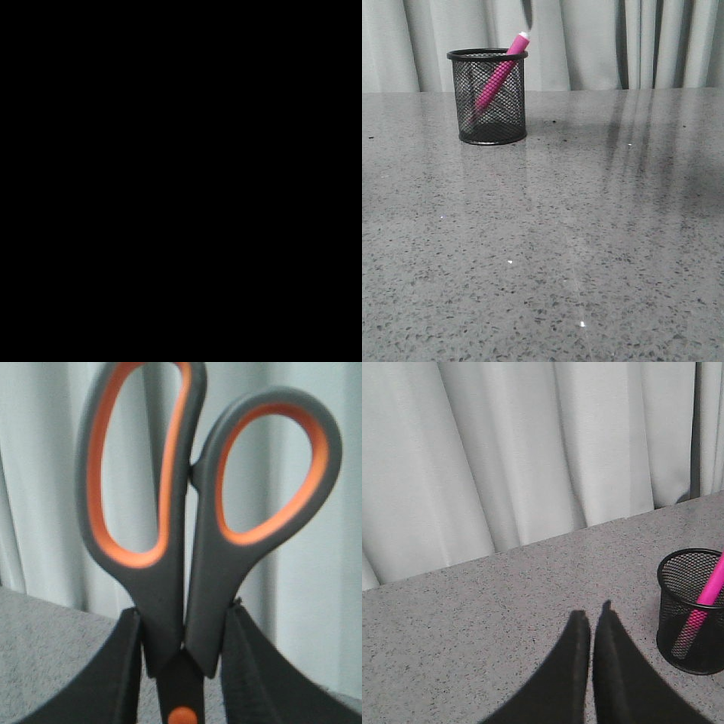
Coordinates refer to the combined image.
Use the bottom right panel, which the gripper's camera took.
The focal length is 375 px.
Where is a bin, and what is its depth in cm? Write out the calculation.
Location: (684, 625)
Opposite edges: (704, 673), (705, 549)
Apparent size = sqrt((705 - 704)**2 + (673 - 549)**2) = 124 px
True size ~ 12.4 cm
Depth = focal length * true size / apparent size = 375 * 12.4 / 124 = 37.5 cm
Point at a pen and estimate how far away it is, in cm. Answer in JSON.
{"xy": [715, 579], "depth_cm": 36.6}
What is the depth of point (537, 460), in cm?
53.0
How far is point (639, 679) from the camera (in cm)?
7.5
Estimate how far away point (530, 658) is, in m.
0.41
